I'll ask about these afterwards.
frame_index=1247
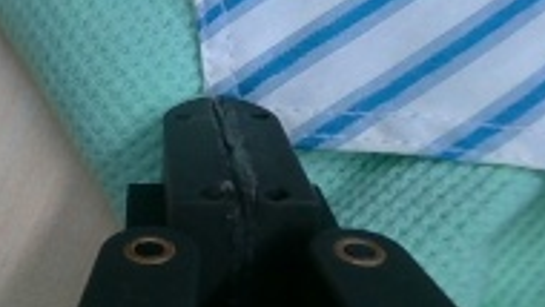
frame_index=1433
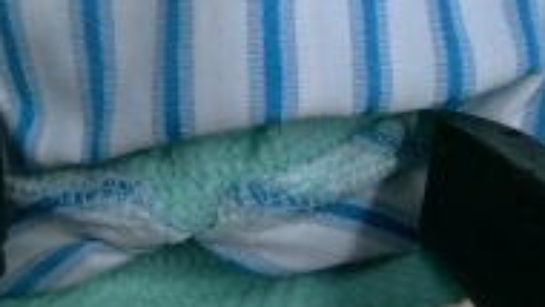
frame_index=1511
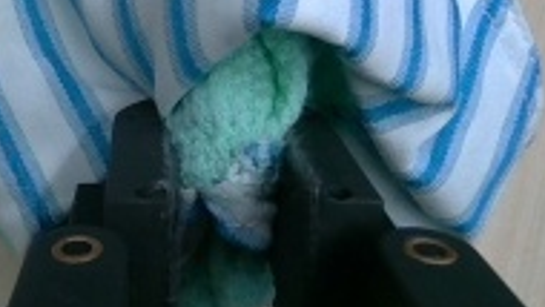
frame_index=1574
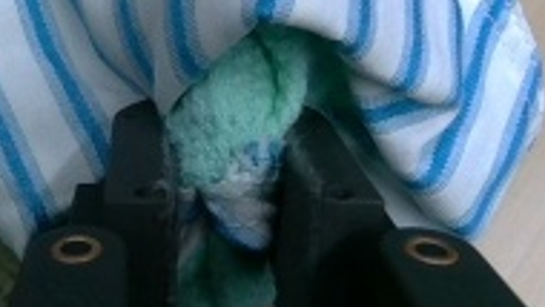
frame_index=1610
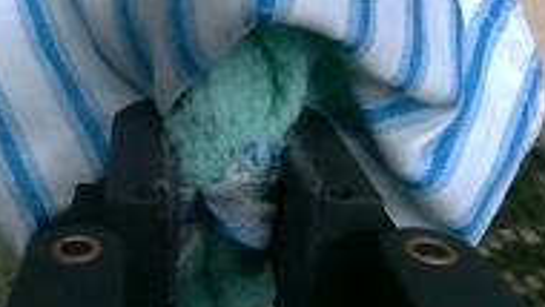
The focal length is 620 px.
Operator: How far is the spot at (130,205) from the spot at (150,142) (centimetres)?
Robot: 1.5 cm
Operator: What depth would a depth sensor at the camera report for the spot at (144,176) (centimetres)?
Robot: 7.8 cm
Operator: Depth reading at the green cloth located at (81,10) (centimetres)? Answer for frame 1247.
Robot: 9.0 cm
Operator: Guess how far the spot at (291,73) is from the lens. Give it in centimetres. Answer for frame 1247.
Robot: 9.8 cm
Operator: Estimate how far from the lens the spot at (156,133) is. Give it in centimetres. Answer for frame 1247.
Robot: 9.0 cm
